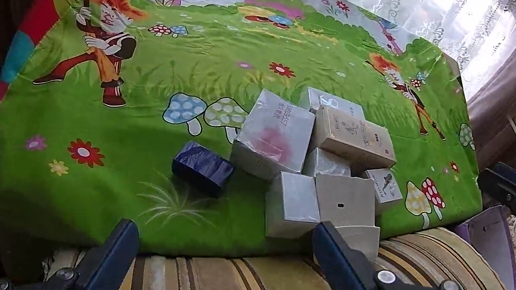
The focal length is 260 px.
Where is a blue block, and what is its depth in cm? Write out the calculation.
Pixel: (204, 170)
Opposite edges: (177, 154), (226, 183)
Span in the image = √((226 - 177)² + (183 - 154)²) = 57 px
Real span ≈ 4.8 cm
Distance = focal length · real span / span in the image = 260 · 4.8 / 57 = 21.9 cm
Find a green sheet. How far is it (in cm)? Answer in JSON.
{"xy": [211, 32], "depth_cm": 38.8}
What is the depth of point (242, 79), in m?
0.328
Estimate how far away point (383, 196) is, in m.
0.215
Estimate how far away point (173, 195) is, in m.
0.217
